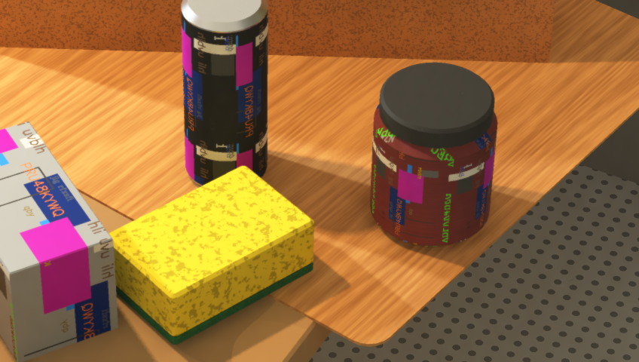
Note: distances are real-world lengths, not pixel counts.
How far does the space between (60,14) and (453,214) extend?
1.084ft

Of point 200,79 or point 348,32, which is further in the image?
point 348,32

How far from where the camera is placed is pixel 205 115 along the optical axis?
1.34m

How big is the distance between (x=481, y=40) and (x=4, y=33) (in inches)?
12.96

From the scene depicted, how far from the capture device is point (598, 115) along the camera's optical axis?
4.768 ft

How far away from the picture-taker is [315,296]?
4.305 feet

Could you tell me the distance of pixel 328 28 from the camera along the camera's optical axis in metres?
1.48

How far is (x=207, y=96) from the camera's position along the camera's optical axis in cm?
133.3

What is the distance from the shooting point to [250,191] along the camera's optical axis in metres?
1.32

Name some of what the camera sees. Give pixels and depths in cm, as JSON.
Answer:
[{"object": "sponge", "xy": [211, 253], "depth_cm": 128.0}]

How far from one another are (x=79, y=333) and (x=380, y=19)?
33.8 centimetres

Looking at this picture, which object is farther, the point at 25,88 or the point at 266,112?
the point at 25,88

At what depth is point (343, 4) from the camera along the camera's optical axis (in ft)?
4.82

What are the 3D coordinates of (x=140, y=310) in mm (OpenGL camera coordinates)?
(-107, -77, -1293)

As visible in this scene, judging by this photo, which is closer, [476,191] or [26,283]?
[26,283]

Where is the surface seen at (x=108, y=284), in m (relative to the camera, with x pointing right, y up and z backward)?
(-0.124, -0.061, -1.264)

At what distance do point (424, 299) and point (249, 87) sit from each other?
17.0 cm

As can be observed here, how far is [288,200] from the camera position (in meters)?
1.32
